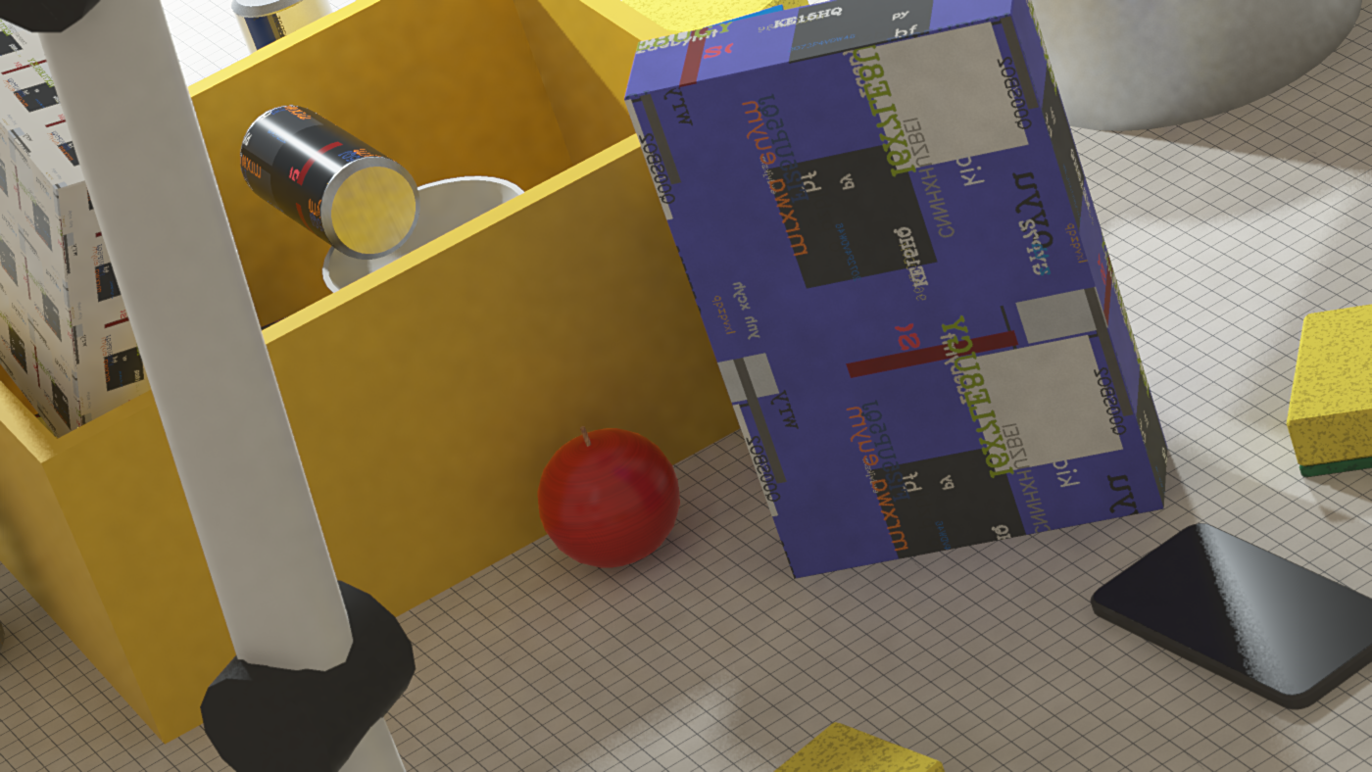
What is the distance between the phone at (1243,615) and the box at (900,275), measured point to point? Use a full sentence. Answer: The vector from the phone at (1243,615) to the box at (900,275) has a length of 0.22 m.
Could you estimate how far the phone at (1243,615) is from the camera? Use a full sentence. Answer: Relative to the camera, the phone at (1243,615) sits at a depth of 2.31 m.
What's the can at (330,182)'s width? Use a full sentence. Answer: The width across the can at (330,182) works out to 0.05 m.
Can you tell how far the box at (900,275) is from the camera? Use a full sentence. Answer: The depth at the box at (900,275) is 2.36 m.
